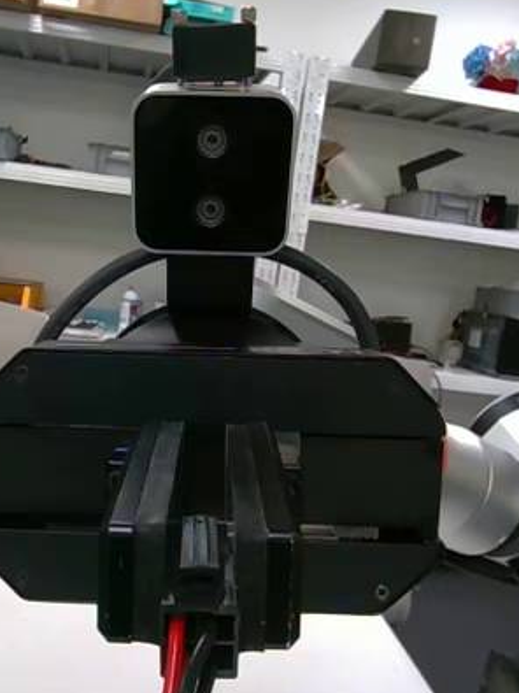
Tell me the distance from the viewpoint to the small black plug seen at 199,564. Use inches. Somewhere near 4.5 inches.
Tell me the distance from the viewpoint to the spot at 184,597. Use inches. Somewhere near 4.4 inches.
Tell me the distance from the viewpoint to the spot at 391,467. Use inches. Somewhere near 7.1 inches.
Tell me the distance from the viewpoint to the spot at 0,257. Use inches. Somewhere near 114.5 inches.
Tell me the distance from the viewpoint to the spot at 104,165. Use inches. Somewhere near 101.4 inches.
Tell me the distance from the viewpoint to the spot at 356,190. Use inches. Somewhere near 125.3 inches.
